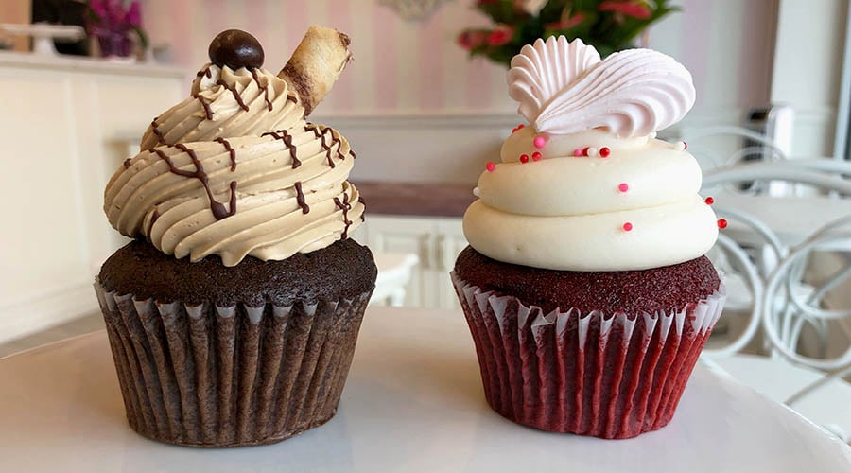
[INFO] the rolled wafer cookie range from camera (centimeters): 25
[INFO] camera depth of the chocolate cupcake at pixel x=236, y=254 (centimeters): 23
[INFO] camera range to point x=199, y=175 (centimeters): 23
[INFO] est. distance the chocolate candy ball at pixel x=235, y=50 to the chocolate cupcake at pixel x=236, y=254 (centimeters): 5
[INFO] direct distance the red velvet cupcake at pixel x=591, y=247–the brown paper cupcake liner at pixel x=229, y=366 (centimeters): 10
